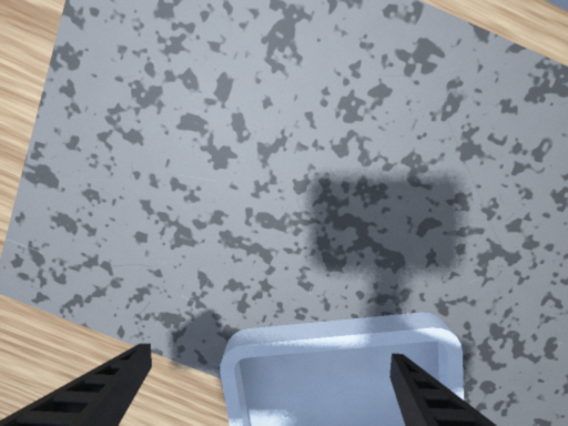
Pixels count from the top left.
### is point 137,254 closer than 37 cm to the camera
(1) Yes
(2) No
(1) Yes

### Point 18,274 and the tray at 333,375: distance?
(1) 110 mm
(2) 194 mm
(2) 194 mm

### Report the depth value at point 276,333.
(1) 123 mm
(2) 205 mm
(2) 205 mm

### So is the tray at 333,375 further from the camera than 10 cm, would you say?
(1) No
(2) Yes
(2) Yes

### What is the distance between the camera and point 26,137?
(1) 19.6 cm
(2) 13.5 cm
(1) 19.6 cm

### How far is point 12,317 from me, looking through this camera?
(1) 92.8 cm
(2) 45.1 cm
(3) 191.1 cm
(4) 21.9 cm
(4) 21.9 cm

